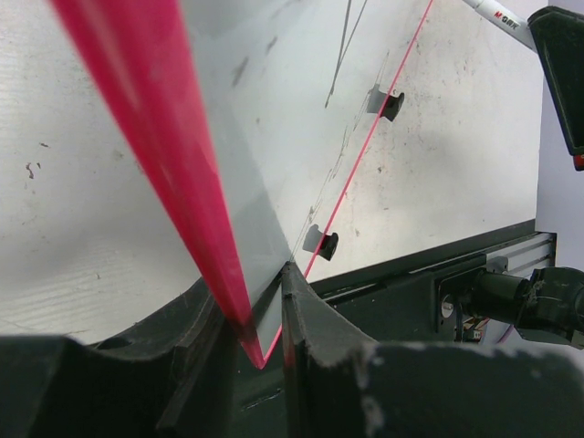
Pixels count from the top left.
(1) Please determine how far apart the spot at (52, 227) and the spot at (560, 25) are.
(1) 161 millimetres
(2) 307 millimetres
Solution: (2)
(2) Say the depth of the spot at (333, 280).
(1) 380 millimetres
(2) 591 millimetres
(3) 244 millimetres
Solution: (1)
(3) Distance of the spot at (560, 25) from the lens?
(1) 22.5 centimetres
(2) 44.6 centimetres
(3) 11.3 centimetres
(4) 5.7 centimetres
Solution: (1)
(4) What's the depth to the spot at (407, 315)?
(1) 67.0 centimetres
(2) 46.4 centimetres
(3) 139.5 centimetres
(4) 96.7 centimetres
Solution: (2)
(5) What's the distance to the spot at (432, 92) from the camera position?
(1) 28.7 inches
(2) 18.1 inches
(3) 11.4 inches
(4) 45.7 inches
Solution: (2)
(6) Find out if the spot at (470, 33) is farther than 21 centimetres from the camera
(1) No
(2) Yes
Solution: (2)
